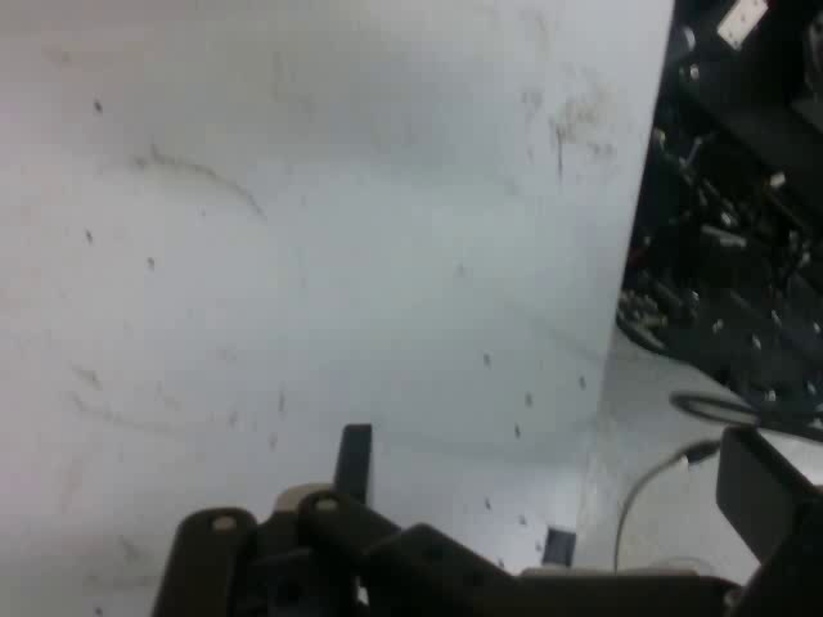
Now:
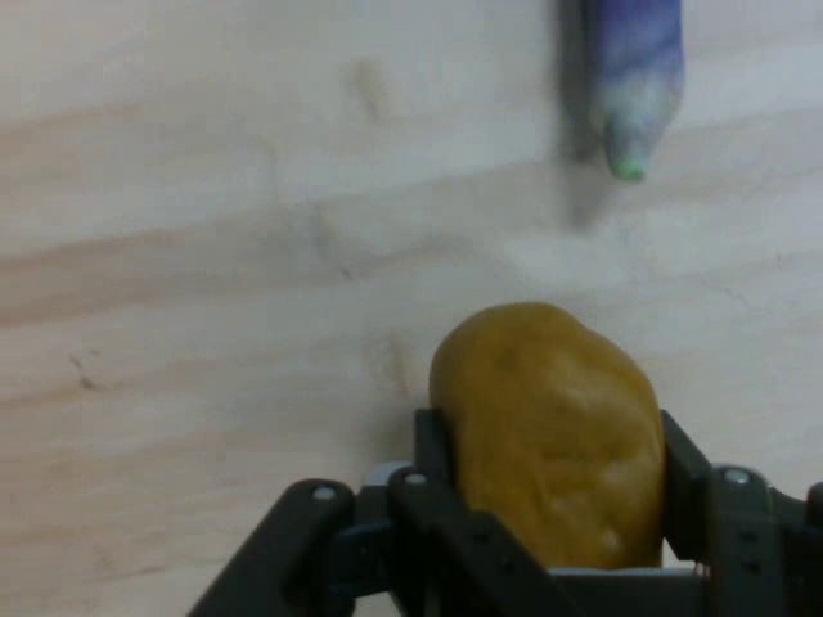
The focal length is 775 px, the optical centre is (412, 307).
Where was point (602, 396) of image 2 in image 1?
out of view
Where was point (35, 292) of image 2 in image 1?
out of view
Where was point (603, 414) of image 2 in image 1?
out of view
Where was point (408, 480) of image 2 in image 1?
on the gripper
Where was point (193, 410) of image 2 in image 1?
out of view
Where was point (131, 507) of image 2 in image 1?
out of view
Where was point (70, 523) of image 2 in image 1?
out of view
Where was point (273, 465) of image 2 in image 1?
out of view
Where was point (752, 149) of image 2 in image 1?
out of view
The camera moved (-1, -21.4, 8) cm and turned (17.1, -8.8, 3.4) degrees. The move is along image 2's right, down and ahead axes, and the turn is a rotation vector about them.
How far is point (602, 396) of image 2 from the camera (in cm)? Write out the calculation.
In image 1: out of view, so can't triangulate
Depth ≈ 15.6 cm
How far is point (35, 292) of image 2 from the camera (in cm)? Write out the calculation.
In image 1: out of view, so can't triangulate
Depth ≈ 26.0 cm
